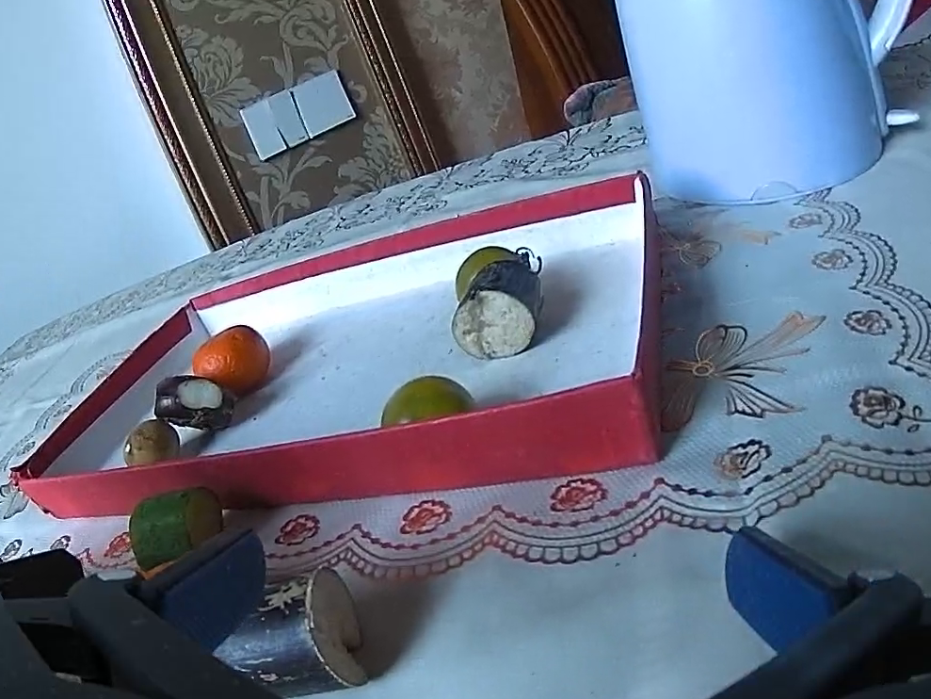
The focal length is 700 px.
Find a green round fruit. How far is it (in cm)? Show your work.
Position in the image: (429, 397)
Edges: (385, 405), (467, 391)
Size in the image = sqrt((467 - 385)^2 + (405 - 391)^2) = 83 px
Real size: about 2.9 cm
Depth = focal length * real size / size in the image = 700 * 2.9 / 83 = 24.5 cm
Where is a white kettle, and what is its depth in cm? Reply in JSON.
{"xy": [753, 52], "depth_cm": 33.0}
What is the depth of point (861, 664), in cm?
6.8
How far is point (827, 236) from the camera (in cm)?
29.4
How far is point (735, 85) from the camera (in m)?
0.342
